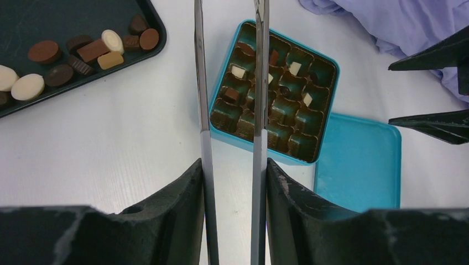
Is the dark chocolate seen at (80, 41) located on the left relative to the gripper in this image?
Yes.
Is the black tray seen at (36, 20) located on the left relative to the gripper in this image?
Yes.
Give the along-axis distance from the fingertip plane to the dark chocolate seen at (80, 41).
22.3 cm.
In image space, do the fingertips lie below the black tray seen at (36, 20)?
Yes.
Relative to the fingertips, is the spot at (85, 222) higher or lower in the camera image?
Lower.
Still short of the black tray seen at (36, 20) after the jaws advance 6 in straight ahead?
Yes.
